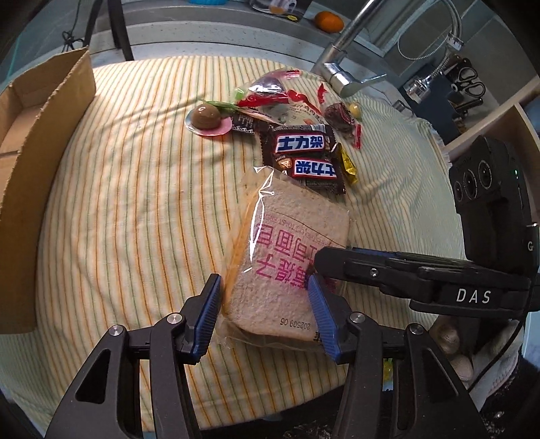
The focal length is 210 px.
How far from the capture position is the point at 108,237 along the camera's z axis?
119 mm

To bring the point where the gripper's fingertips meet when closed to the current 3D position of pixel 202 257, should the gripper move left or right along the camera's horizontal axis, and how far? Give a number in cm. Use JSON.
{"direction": "left", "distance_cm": 4.5}

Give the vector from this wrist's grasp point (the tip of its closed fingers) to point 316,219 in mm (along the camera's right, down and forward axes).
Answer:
(33, -38, 4)

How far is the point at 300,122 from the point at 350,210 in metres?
0.109

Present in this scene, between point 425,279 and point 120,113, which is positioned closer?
point 425,279

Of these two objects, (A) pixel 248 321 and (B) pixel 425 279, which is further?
(A) pixel 248 321

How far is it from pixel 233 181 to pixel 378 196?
17.8 cm

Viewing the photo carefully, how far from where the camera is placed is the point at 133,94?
0.519 feet

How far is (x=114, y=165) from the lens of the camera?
134 mm

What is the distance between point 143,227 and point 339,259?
13.4cm

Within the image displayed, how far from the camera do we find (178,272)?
5.19 inches

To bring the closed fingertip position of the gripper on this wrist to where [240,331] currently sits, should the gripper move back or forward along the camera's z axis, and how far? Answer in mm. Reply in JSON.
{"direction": "back", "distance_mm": 29}

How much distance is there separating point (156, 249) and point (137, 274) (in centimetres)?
2.2

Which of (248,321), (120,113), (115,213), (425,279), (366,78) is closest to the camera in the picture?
(425,279)

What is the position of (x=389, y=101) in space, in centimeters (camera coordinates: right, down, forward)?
(37.8, -37.9, 47.1)

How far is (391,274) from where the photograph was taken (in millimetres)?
89

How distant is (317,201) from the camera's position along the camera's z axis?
14.1cm

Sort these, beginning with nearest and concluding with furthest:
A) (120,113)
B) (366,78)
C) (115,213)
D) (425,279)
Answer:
(425,279)
(115,213)
(120,113)
(366,78)

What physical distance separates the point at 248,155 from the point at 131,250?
12.6cm

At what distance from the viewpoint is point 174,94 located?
17.5cm

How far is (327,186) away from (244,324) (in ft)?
0.472

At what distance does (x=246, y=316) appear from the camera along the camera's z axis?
101mm

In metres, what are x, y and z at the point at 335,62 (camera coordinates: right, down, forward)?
(0.116, -0.269, 0.252)

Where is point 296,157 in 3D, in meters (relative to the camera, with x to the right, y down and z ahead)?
(0.026, -0.059, 0.175)

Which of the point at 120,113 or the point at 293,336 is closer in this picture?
the point at 293,336

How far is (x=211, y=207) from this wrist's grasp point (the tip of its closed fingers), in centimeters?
6.8

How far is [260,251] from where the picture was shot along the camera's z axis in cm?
11.2
